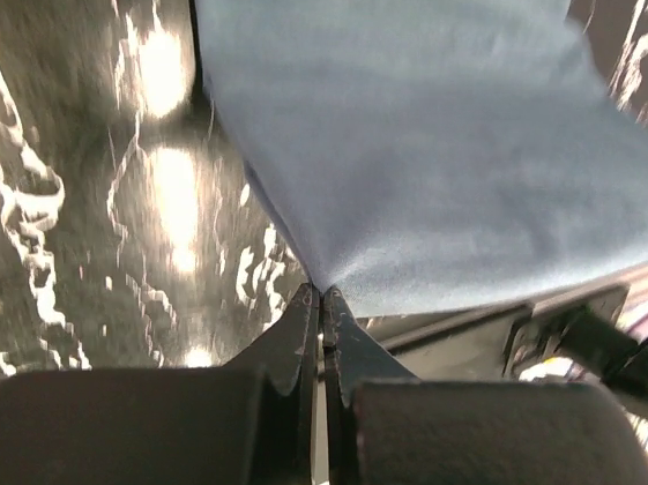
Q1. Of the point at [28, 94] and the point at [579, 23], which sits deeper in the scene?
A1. The point at [579, 23]

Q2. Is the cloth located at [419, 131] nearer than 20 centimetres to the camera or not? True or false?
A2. False

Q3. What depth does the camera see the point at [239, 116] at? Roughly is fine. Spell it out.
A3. Twenty-two centimetres

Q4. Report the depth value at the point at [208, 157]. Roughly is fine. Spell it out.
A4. Twenty-four centimetres

